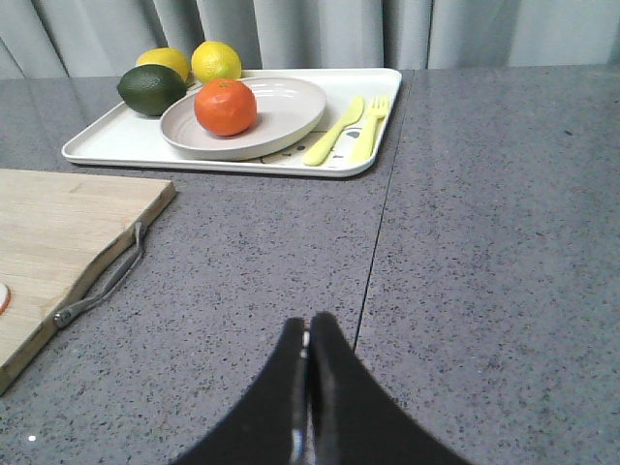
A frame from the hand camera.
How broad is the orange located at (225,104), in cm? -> 6.7 centimeters
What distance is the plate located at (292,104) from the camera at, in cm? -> 61.5 centimeters
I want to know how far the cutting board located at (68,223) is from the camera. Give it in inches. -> 17.3 inches
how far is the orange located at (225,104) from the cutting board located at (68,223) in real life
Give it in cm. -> 20.6 centimeters
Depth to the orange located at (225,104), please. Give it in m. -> 0.534 meters
